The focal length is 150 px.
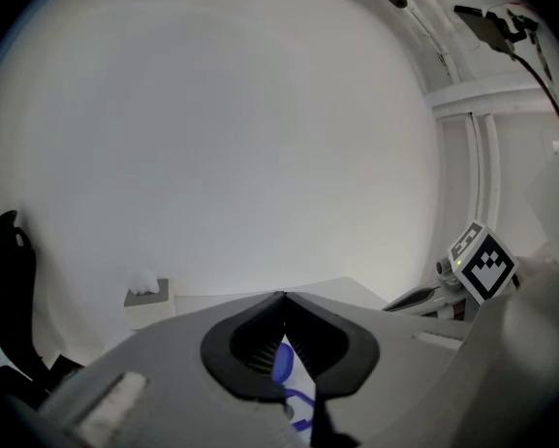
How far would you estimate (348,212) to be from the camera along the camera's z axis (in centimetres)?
51.0

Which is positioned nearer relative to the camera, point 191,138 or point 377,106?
point 191,138

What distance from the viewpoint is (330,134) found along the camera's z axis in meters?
0.436

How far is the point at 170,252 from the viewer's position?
0.344m

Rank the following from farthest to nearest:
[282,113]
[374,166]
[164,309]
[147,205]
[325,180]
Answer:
1. [374,166]
2. [325,180]
3. [282,113]
4. [147,205]
5. [164,309]

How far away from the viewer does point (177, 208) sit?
33.4cm

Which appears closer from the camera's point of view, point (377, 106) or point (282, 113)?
point (282, 113)

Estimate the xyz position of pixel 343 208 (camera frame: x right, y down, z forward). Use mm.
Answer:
(229, -57, 499)

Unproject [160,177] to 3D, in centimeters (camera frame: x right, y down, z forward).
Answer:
(-30.6, -11.8, 30.6)

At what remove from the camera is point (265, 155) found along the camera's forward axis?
384 millimetres

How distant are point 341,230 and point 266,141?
0.391m

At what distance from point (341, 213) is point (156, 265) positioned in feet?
2.007

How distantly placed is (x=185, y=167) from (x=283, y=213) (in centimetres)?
29.6

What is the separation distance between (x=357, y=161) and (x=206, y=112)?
52.5cm

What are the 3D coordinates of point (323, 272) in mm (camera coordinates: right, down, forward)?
(163, 184, 521)

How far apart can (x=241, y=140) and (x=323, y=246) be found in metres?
0.423

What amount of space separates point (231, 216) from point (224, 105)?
1.024ft

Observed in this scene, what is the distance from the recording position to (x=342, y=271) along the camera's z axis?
1.810ft

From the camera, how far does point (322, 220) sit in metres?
0.478

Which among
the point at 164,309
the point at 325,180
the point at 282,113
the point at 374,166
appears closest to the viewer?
the point at 164,309

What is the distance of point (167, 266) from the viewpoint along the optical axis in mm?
345

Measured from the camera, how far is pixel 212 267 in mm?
391

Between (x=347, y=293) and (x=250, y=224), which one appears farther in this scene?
(x=347, y=293)
